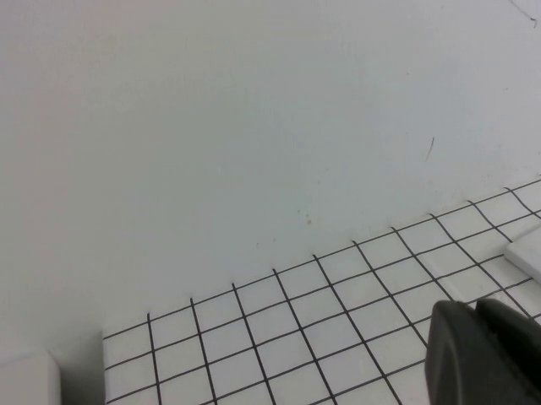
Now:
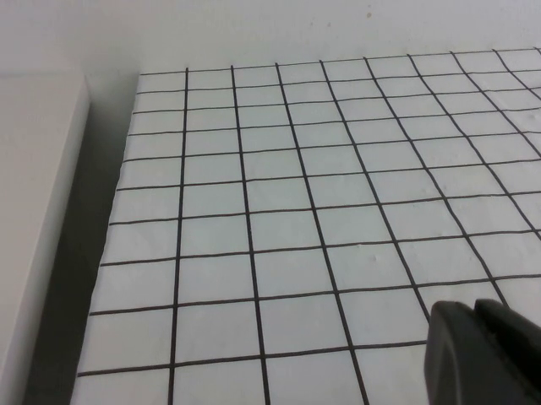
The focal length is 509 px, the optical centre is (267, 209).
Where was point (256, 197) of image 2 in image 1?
out of view
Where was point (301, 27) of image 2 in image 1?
[249, 251]
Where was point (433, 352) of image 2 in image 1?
on the gripper
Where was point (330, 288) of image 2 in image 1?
out of view
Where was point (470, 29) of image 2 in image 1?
[406, 206]
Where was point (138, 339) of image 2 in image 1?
out of view
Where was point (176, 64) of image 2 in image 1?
[136, 313]
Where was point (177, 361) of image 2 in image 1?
out of view
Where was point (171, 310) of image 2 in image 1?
out of view
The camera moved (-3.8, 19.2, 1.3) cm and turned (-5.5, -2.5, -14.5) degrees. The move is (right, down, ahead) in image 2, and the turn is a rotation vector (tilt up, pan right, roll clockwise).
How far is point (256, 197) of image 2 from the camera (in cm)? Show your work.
Same point in image 1: out of view, so can't triangulate
Estimated depth ≈ 39.8 cm
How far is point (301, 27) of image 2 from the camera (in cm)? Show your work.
Same point in image 1: (249, 251)
Lens distortion: small
Corrected for the turn = (249, 251) rotated by (5.5, 2.5, 14.5) degrees = (267, 200)
Disparity in y = 200 − 27 = 173 px
Pixels from centre = 200 − 209 = -9 px
Depth = (focal length × move down − pixels from centre × move ahead) ÷ disparity = (509 × 19.2 − (-9) × 1.3) ÷ 173 = (9772.8 − (-11.7)) ÷ 173 = 9784.5 ÷ 173 = 56.6 cm
